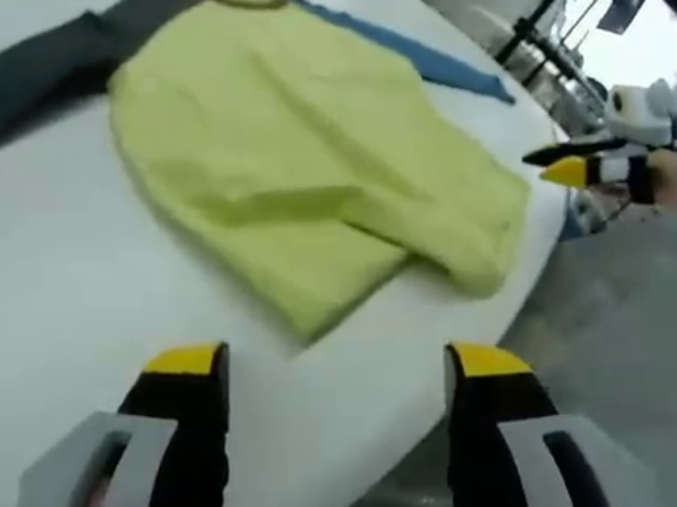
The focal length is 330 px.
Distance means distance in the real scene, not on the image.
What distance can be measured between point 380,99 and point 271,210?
169 mm

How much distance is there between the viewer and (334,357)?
15.2cm

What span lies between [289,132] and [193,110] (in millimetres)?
64

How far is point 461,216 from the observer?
232 mm

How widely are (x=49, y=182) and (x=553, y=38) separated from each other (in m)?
1.113

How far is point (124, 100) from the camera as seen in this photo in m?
0.156

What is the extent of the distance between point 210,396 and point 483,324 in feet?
0.594

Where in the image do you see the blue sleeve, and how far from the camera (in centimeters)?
(430, 58), 42.4 centimeters

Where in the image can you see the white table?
(8, 309)

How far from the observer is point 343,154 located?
8.54 inches

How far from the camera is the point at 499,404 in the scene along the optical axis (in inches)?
2.90

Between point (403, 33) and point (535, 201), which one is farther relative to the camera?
point (403, 33)

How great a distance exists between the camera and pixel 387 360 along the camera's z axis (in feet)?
0.535

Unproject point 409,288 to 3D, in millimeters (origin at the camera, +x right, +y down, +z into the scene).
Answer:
(42, 21, 192)

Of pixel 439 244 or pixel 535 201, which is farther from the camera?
pixel 535 201

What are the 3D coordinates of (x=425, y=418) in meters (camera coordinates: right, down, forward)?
(0.045, 0.088, 0.155)

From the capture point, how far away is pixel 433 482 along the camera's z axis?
0.144m

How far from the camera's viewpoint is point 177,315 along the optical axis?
5.09 inches

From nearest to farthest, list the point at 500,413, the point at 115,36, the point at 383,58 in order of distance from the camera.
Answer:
the point at 500,413
the point at 115,36
the point at 383,58
